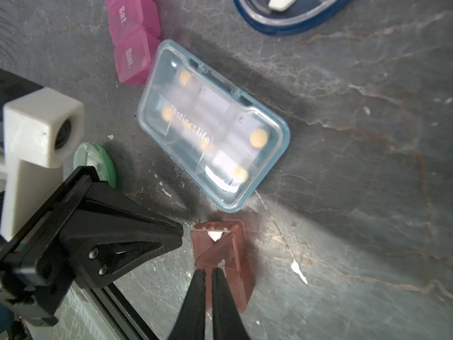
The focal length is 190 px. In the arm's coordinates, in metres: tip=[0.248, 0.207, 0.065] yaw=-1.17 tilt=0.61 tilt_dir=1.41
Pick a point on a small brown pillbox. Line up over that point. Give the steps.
Small brown pillbox: pixel (220, 247)
Spot straight below the gripper: (243, 237)
Gap right in the image ≈ -0.013 m
Gap up in the image ≈ -0.008 m
Image right, in the arm's axes = (cos(yaw), sin(yaw)) = (cos(-1.17), sin(-1.17)) = (0.390, -0.921)
Image up, in the arm's axes = (-sin(yaw), cos(yaw)) = (0.921, 0.390)
Move = gap right * image right + gap up * image up = -0.013 * (0.390, -0.921) + (-0.008) * (0.921, 0.390) = (-0.012, 0.009) m
Target = tip + move = (0.248, 0.207) + (-0.012, 0.009) = (0.236, 0.216) m
Length of the move = sqrt((-0.012)^2 + 0.009^2) = 0.015 m
Lined up already (within 0.02 m)? 0.015 < 0.02, so yes
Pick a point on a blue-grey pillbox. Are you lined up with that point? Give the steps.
Blue-grey pillbox: pixel (212, 138)
Spot straight below the gripper: (243, 237)
Gap right in the image ≈ -0.028 m
Gap up in the image ≈ 0.064 m
Image right, in the arm's axes = (cos(yaw), sin(yaw)) = (cos(-1.17), sin(-1.17)) = (0.390, -0.921)
Image up, in the arm's axes = (-sin(yaw), cos(yaw)) = (0.921, 0.390)
Move = gap right * image right + gap up * image up = -0.028 * (0.390, -0.921) + 0.064 * (0.921, 0.390) = (0.048, 0.051) m
Target = tip + move = (0.248, 0.207) + (0.048, 0.051) = (0.296, 0.258) m
Length of the move = sqrt(0.048^2 + 0.051^2) = 0.070 m
Lined up (within 0.02 m)? 0.070 >= 0.02, so no
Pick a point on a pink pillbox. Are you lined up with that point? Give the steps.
Pink pillbox: pixel (133, 43)
Spot straight below the gripper: (243, 237)
Gap right in the image ≈ -0.092 m
Gap up in the image ≈ 0.132 m
Image right, in the arm's axes = (cos(yaw), sin(yaw)) = (cos(-1.17), sin(-1.17)) = (0.390, -0.921)
Image up, in the arm's axes = (-sin(yaw), cos(yaw)) = (0.921, 0.390)
Move = gap right * image right + gap up * image up = -0.092 * (0.390, -0.921) + 0.132 * (0.921, 0.390) = (0.086, 0.136) m
Target = tip + move = (0.248, 0.207) + (0.086, 0.136) = (0.334, 0.343) m
Length of the move = sqrt(0.086^2 + 0.136^2) = 0.161 m
Lined up (within 0.02 m)? 0.161 >= 0.02, so no
